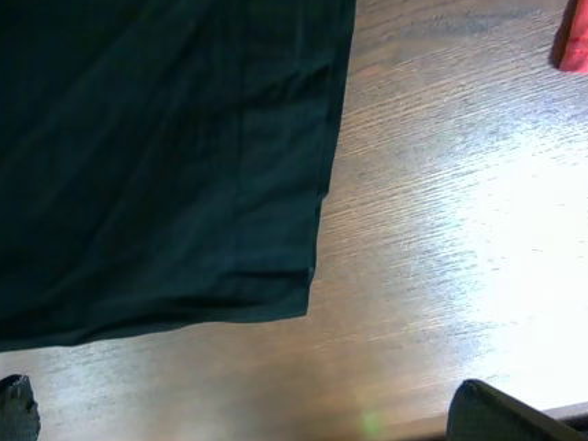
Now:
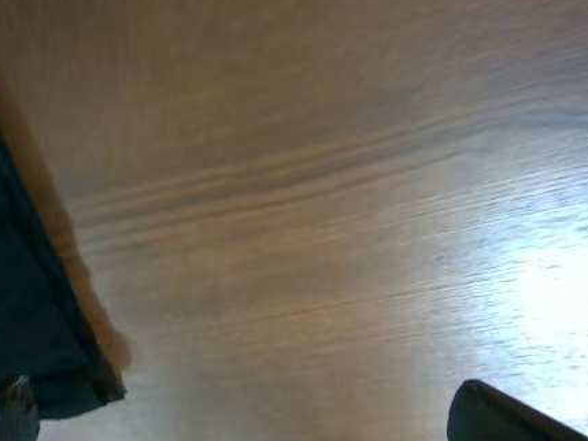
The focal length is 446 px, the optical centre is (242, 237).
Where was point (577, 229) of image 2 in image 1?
[486, 134]
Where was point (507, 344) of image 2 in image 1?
[434, 253]
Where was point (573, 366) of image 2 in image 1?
[495, 268]
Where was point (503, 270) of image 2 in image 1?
[422, 181]
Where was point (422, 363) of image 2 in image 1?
[358, 279]
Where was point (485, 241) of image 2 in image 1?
[404, 153]
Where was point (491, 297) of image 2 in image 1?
[414, 208]
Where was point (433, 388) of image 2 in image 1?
[371, 302]
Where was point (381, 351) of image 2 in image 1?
[319, 271]
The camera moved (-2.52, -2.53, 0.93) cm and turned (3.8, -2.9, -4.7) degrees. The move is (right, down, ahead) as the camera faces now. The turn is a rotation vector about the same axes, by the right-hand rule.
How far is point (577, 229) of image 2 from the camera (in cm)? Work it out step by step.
Same point in image 1: (486, 134)
Lens distortion: small
With the camera's turn undone = (486, 134) rotated by (-3.8, 2.9, 4.7) degrees = (520, 184)
Disparity in x = 520 - 577 = -57 px
Pixels from centre = 520 - 242 = 278 px
Depth = (focal length × move right - pixels from centre × move ahead) / disparity = (446 × (-2.52) - 278 × 0.93) / (-57) = (-1123.92 - 258.54) / (-57) = -1382.46 / (-57) = 24.3 cm
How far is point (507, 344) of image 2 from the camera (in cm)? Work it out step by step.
Same point in image 1: (434, 253)
Lens distortion: small
With the camera's turn undone = (434, 253) rotated by (-3.8, 2.9, 4.7) degrees = (459, 301)
Disparity in x = 459 - 507 = -48 px
Pixels from centre = 459 - 242 = 217 px
Depth = (focal length × move right - pixels from centre × move ahead) / disparity = (446 × (-2.52) - 217 × 0.93) / (-48) = (-1123.92 - 201.81) / (-48) = -1325.73 / (-48) = 27.6 cm
